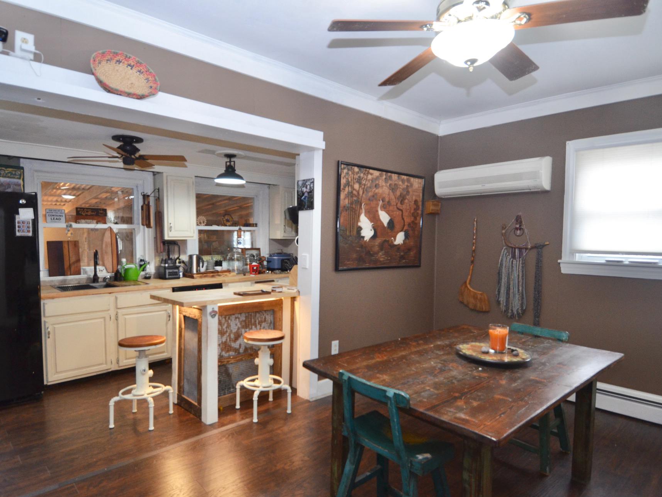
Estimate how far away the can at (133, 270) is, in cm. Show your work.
Endpoints: (120, 272), (148, 264)
Real span ~ 32.0 cm
Span in the image = sqrt((148 - 120)**2 + (272 - 264)**2) = 29 px
Focal length ~ 400 px
Depth = focal length * real span / span in the image = 400 * 32.0 / 29 = 441.4 cm
